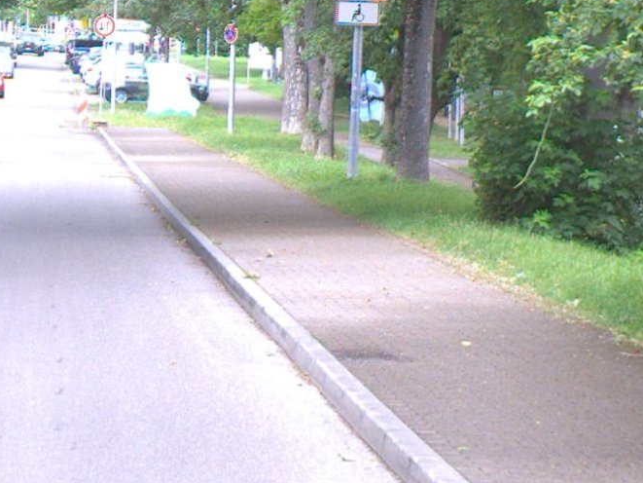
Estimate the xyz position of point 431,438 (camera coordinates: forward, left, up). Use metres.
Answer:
(14.38, -0.47, -0.84)

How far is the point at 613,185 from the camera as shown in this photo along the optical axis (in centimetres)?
3342

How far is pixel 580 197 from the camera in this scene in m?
34.8

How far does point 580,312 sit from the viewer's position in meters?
22.1

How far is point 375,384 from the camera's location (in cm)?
1710

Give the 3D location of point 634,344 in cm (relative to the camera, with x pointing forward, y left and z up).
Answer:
(1986, -185, -60)

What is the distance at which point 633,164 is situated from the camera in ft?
113

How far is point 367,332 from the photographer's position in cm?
2033

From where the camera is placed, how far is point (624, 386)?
1702 cm

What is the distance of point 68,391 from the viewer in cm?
1762

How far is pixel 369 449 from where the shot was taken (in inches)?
594

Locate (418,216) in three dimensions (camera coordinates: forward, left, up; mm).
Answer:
(34696, -1004, 255)
